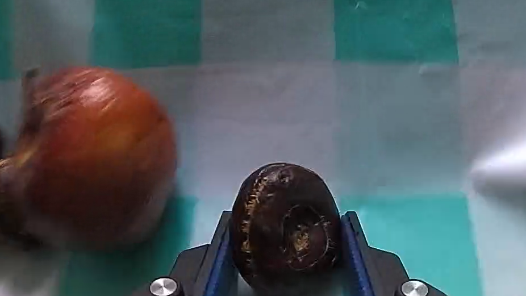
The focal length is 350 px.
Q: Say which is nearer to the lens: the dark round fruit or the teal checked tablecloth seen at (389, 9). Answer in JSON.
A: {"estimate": "dark round fruit"}
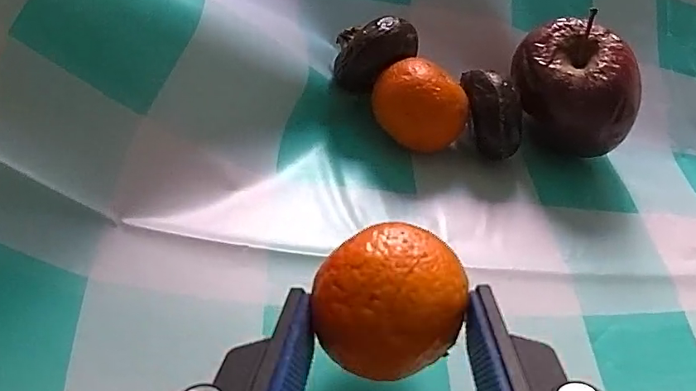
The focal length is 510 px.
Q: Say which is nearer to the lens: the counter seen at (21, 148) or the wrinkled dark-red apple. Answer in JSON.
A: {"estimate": "counter"}
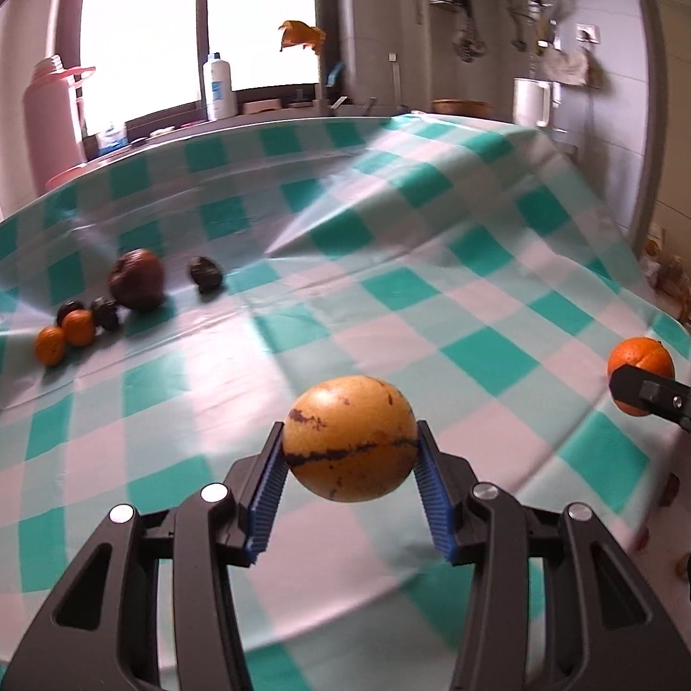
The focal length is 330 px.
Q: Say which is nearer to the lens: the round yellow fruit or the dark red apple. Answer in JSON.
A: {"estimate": "round yellow fruit"}
